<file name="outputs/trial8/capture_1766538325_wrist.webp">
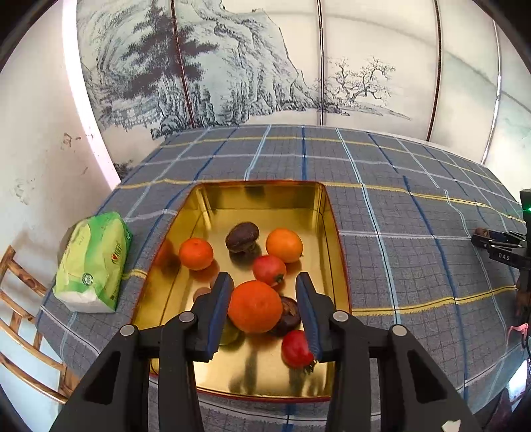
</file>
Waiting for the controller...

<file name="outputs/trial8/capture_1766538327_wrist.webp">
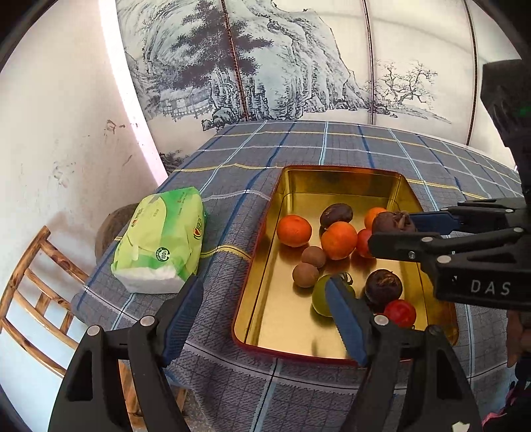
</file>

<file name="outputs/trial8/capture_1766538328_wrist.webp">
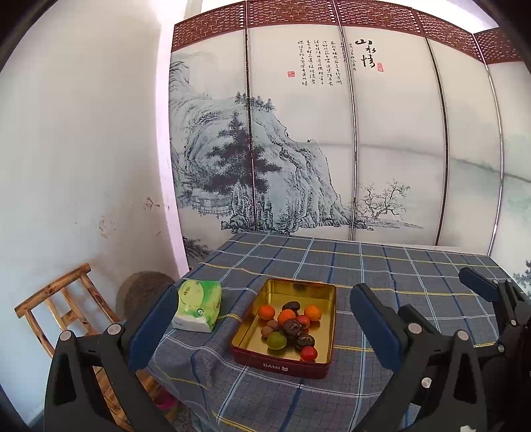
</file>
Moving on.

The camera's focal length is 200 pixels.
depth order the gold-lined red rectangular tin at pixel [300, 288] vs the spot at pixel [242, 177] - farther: the spot at pixel [242, 177]
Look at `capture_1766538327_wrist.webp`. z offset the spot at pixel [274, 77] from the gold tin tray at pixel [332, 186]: 0.319 metres
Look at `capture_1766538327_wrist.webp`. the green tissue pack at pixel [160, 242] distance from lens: 0.197 metres
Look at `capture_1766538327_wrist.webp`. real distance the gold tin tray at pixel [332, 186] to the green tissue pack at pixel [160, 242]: 0.237 metres
